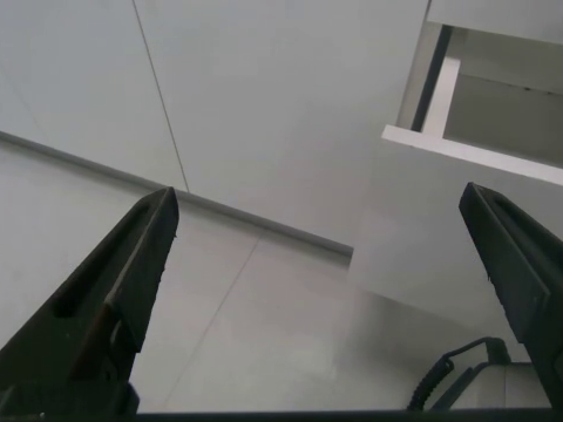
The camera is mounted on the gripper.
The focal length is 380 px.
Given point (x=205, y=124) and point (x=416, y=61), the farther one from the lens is point (x=205, y=124).
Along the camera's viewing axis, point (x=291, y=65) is 51.0 cm out.
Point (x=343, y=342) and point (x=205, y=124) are 46.4 cm apart.
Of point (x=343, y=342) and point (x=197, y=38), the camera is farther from point (x=343, y=342).
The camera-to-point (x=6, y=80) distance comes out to 78.5 cm.
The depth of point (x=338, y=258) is 82.9 cm.
